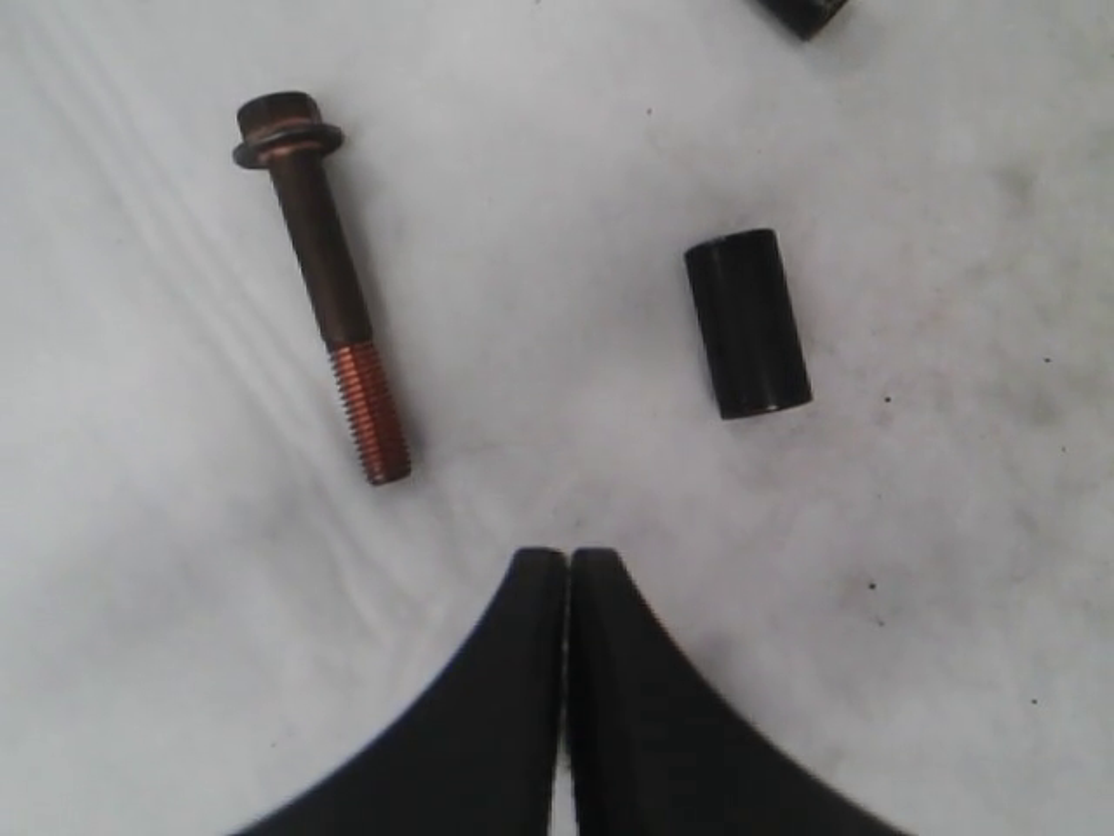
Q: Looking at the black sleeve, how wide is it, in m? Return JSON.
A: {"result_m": 0.017}
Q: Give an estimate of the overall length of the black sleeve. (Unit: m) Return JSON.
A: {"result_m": 0.034}
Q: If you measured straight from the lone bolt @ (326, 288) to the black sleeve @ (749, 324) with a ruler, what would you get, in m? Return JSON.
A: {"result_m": 0.080}
